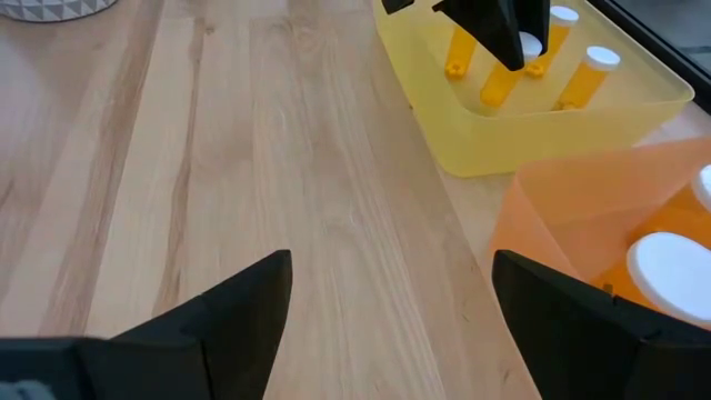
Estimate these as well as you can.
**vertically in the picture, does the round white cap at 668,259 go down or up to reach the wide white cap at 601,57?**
up

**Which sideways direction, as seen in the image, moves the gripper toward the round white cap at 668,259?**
right

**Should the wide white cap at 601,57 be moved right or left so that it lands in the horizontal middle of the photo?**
left

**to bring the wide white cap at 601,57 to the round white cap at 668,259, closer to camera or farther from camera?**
closer

